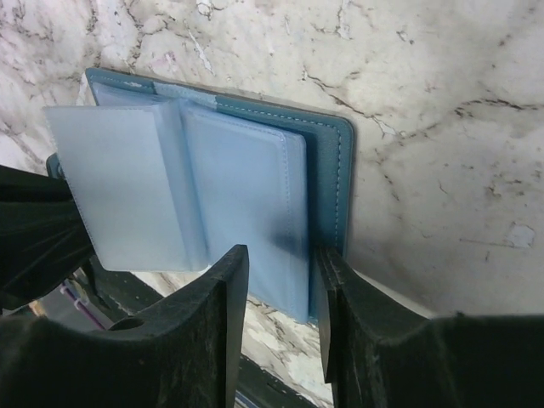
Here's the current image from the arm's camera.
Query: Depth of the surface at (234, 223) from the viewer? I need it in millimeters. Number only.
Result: 173
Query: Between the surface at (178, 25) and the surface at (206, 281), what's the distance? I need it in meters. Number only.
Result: 0.105
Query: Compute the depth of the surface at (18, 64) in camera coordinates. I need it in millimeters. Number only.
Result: 277
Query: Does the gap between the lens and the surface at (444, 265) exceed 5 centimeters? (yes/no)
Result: yes
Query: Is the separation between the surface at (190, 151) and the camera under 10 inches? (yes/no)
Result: yes
